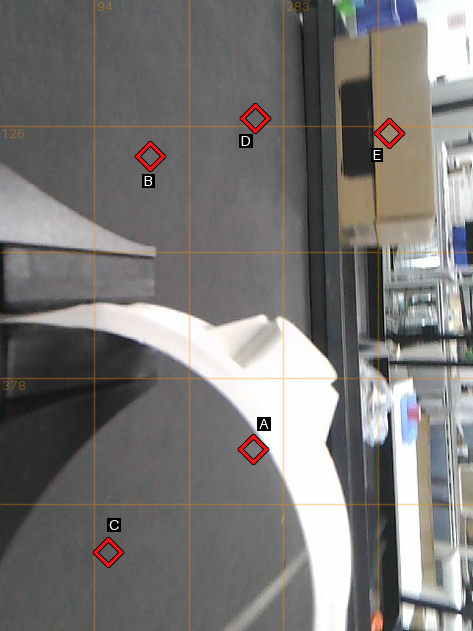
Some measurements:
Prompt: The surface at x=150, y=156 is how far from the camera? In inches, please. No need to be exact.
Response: about 25 in

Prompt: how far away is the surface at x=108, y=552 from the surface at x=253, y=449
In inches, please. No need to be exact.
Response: about 13 in

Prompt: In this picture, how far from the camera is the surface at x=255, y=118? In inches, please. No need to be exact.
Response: about 37 in

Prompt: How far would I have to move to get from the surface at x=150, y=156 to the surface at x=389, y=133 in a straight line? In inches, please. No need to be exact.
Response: about 26 in

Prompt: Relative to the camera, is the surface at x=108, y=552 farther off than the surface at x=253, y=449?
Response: no

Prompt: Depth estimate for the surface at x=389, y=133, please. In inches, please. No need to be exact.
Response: about 43 in

